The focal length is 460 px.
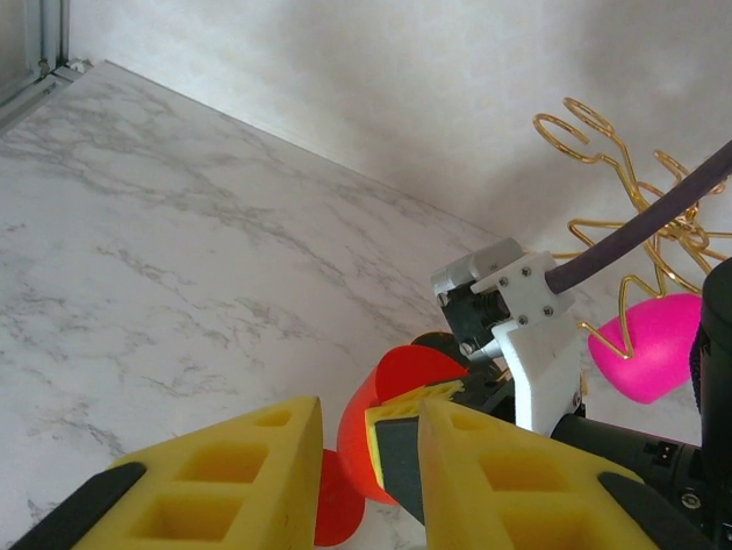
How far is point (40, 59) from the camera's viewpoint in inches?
23.99

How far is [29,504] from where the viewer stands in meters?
0.295

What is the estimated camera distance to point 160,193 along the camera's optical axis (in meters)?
0.522

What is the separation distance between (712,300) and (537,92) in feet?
1.985

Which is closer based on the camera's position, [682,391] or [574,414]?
[574,414]

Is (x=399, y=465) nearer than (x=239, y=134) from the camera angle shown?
Yes

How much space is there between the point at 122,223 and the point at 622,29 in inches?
25.26

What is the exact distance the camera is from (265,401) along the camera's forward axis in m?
0.416

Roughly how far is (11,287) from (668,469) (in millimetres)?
463

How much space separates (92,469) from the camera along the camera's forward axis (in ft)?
1.058

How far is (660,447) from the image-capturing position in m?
0.158

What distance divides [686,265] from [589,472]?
3.168 ft

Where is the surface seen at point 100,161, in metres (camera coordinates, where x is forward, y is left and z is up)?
(0.512, 0.303, 0.130)

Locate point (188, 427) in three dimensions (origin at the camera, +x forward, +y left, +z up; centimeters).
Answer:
(37.1, 14.5, -12.5)

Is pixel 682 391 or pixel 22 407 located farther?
pixel 682 391

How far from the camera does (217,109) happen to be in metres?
0.681

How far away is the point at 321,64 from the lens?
625 millimetres
